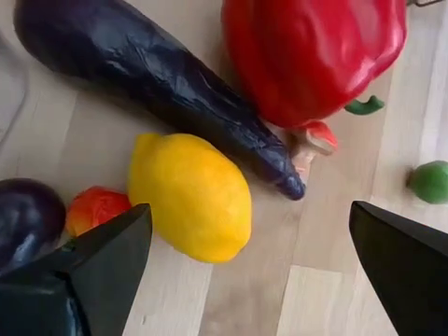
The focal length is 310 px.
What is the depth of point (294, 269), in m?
0.189
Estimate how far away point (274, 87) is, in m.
0.140
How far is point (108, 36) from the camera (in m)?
0.131
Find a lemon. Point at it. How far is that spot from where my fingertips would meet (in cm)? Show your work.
Where the fingertips would meet: pixel (247, 220), depth ≈ 10.9 cm
Lemon: pixel (190, 195), depth ≈ 13.0 cm
Ahead = object depth - fingertip depth = 13.0 - 10.9 = 2.1 cm
Right of the fingertips ≈ -2.2 cm
Down from the fingertips ≈ -0.7 cm
Total distance = √(ahead² + right² + down²) = √(2.1² + (-2.2)² + (-0.7)²) = 3.1 cm
